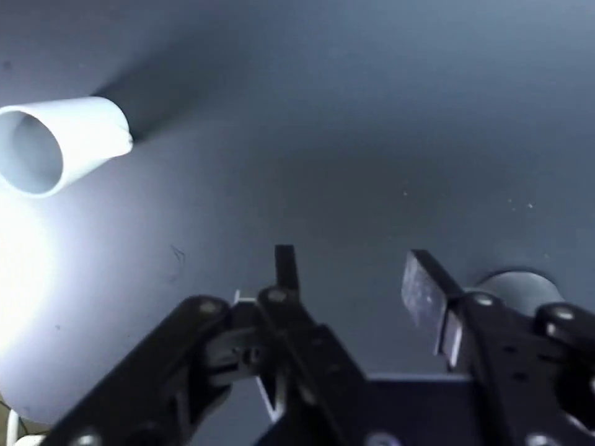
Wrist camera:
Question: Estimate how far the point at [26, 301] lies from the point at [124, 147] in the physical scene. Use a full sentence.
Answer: Taking depth into account, the point at [124, 147] and the point at [26, 301] are 31.0 centimetres apart.

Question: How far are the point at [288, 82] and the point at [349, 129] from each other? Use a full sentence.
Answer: The distance separating the point at [288, 82] and the point at [349, 129] is roughly 7.9 centimetres.

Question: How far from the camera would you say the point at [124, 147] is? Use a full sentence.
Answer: The range from the camera to the point at [124, 147] is 51.1 centimetres.

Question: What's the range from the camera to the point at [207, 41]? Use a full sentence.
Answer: The distance between the camera and the point at [207, 41] comes out to 46.3 centimetres.

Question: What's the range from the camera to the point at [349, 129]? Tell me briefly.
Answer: The scene depth at the point at [349, 129] is 47.3 centimetres.

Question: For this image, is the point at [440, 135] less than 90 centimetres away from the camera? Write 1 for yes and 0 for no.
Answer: 1

